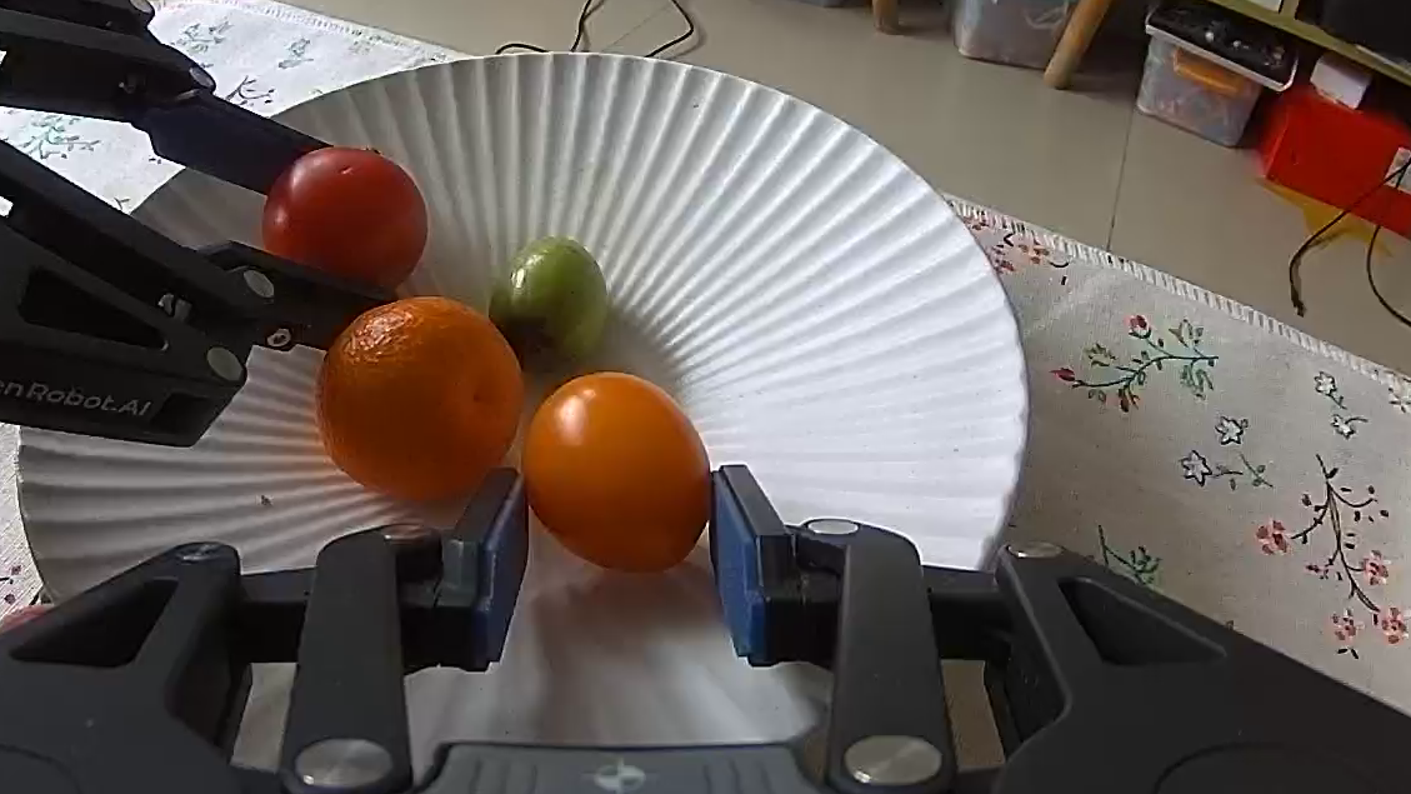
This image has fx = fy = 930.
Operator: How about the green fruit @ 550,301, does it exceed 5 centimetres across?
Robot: no
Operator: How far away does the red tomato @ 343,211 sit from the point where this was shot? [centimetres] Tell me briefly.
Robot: From the lens, the red tomato @ 343,211 is about 19.4 centimetres away.
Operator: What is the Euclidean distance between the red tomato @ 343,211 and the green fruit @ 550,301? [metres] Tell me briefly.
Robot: The red tomato @ 343,211 and the green fruit @ 550,301 are 0.049 metres apart.
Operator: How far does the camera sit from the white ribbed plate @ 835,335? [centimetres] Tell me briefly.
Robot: Measured from the camera, the white ribbed plate @ 835,335 is 19.8 centimetres away.
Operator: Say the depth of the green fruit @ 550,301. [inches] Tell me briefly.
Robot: In this image, the depth of the green fruit @ 550,301 is roughly 8.0 inches.
